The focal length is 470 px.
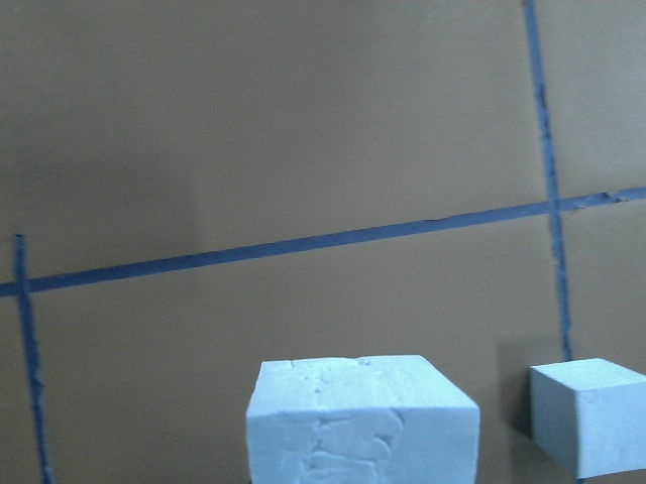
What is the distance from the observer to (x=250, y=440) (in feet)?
0.45

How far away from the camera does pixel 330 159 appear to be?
35.2 cm

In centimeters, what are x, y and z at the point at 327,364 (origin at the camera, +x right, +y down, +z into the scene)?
(0.1, 4.4, 17.3)

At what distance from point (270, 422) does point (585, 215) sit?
0.34 metres

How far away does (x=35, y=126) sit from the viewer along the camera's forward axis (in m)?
0.33

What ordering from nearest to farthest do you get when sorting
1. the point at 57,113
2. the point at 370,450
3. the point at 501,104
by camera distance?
the point at 370,450, the point at 57,113, the point at 501,104

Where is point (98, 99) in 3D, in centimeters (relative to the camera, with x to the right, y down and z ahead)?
(-15.9, -10.3, 33.1)

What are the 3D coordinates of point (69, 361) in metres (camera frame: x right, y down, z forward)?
(-0.179, 0.083, 0.331)

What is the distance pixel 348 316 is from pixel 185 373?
0.416 feet

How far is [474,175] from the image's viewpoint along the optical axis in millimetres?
366

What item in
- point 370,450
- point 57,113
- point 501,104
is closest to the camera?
point 370,450

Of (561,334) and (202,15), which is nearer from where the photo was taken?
(202,15)

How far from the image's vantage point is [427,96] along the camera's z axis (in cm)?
36.0

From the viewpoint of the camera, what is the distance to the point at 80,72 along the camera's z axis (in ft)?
1.08

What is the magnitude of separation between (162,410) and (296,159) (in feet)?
0.68

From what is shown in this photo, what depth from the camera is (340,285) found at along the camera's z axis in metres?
0.35

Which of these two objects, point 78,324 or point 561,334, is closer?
point 78,324

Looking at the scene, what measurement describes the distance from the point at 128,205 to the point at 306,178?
0.13 m

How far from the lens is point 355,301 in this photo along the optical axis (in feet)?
1.17

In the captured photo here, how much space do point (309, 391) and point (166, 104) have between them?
0.858 ft

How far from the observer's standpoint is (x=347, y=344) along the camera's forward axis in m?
0.36

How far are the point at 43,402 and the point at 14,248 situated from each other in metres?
0.11

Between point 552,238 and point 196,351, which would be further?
point 552,238
